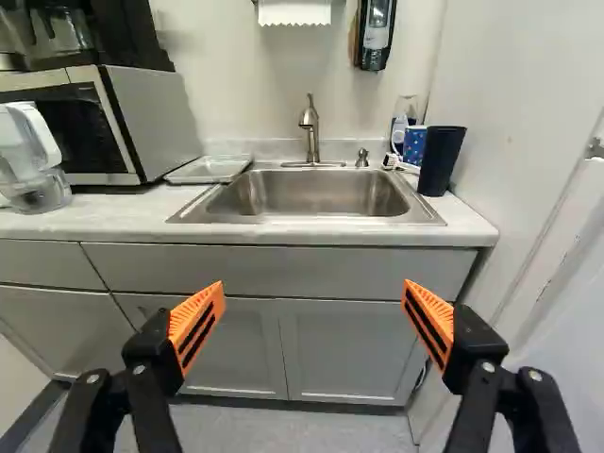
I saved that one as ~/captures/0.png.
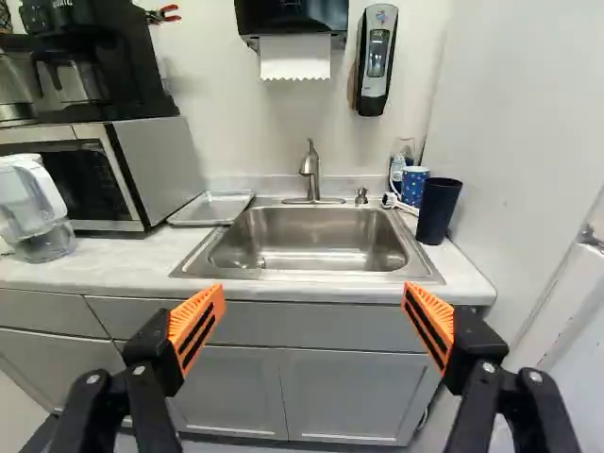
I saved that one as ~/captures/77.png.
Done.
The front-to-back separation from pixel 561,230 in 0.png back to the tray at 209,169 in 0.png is fifty-two centimetres.
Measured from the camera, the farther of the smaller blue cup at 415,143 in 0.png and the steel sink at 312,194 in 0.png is the steel sink.
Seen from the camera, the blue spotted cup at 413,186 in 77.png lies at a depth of eighty centimetres.
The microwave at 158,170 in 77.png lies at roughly seventy centimetres from the camera.
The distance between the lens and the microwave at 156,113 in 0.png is sixty-nine centimetres.
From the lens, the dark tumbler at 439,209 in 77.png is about fifty-seven centimetres away.
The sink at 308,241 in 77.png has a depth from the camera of ninety-four centimetres.
